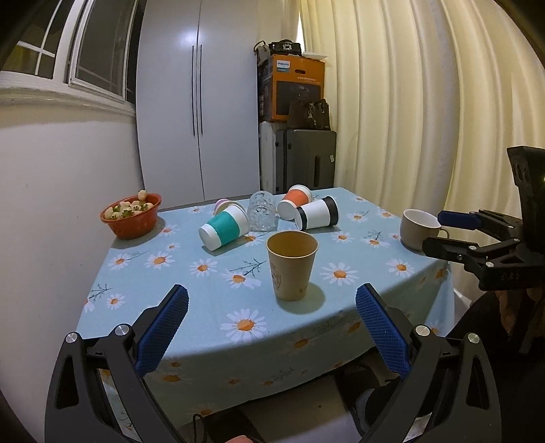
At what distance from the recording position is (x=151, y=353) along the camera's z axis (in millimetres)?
64

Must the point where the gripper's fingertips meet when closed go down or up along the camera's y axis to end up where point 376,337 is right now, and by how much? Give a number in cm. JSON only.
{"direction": "down", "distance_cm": 1.8}

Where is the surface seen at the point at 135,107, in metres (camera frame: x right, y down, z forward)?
(-1.086, -0.951, 1.193)

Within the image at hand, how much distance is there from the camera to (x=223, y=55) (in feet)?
4.047

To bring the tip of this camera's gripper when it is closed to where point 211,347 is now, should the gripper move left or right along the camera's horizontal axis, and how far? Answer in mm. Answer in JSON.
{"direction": "left", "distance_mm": 77}

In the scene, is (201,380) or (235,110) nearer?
(201,380)

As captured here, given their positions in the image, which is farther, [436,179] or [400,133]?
[400,133]

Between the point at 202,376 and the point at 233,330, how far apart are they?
3.68 inches

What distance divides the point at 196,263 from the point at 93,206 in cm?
77.3

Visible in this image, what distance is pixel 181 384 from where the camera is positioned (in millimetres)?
227

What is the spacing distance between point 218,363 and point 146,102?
176.6 cm

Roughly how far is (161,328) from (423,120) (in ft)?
3.710

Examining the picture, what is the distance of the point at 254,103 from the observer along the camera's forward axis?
4.984 ft

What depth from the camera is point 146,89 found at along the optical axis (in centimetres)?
115.4

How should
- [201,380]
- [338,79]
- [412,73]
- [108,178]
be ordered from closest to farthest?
[201,380] → [412,73] → [108,178] → [338,79]

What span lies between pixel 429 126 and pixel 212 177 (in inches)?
62.49

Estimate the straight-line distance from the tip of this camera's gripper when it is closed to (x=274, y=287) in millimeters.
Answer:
182

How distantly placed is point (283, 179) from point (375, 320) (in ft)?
4.871

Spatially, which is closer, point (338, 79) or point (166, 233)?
point (166, 233)

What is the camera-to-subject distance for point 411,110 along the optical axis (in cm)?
77.3

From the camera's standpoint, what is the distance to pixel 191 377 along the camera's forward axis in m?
0.227

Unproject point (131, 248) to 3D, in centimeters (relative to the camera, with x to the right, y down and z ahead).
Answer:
(-33.9, 5.0, 41.9)

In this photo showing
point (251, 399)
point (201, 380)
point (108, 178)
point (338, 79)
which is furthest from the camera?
point (338, 79)

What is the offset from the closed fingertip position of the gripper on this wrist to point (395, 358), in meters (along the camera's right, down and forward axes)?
(0.049, 0.017, -0.069)

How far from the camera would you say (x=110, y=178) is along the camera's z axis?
90.1cm

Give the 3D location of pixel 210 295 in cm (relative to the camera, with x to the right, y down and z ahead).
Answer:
(-9.9, 10.6, 30.8)

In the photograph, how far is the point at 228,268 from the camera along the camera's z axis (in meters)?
0.371
